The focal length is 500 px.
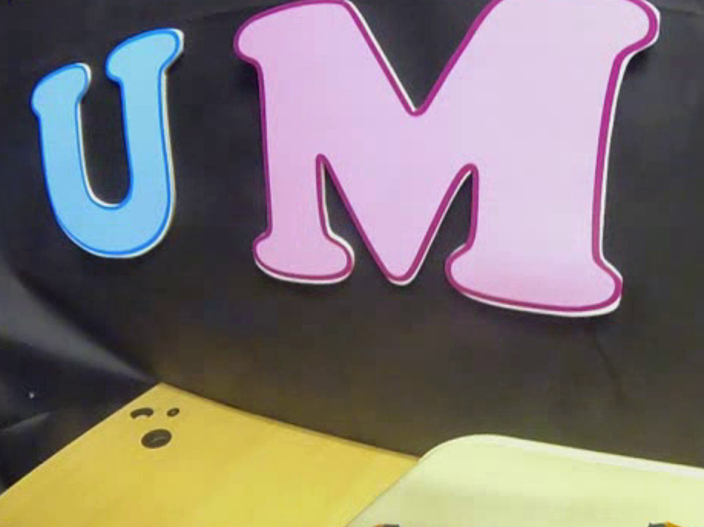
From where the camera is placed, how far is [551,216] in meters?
0.343

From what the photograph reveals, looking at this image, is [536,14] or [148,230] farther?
[148,230]

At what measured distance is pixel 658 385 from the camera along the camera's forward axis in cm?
36.4

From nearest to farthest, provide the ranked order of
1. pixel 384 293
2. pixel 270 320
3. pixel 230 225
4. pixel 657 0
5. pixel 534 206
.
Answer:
pixel 657 0 → pixel 534 206 → pixel 384 293 → pixel 230 225 → pixel 270 320

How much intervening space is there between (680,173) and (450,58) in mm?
191

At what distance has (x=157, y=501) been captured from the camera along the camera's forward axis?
575 mm

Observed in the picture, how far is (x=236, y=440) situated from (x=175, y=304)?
0.867ft

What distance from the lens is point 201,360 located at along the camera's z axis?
2.256ft

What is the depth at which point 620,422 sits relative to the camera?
40.6 centimetres

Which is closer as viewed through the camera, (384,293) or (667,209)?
(667,209)

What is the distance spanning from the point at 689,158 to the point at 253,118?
1.184ft

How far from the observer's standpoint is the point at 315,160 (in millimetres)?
417

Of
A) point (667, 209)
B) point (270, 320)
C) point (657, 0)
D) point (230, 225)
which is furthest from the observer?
point (270, 320)

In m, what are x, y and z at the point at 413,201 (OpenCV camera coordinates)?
(0.047, -0.056, 0.392)

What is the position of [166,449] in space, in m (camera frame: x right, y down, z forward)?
(-0.322, 0.309, 0.700)

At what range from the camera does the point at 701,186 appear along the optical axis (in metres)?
0.277

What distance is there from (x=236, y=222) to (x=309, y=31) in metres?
0.221

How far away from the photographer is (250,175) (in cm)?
45.9

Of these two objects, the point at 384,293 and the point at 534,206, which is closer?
the point at 534,206

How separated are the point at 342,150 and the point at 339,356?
0.840ft

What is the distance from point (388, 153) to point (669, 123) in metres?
0.211

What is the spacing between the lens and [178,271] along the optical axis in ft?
1.911

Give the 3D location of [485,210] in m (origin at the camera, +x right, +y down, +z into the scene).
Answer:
(0.100, -0.047, 0.367)
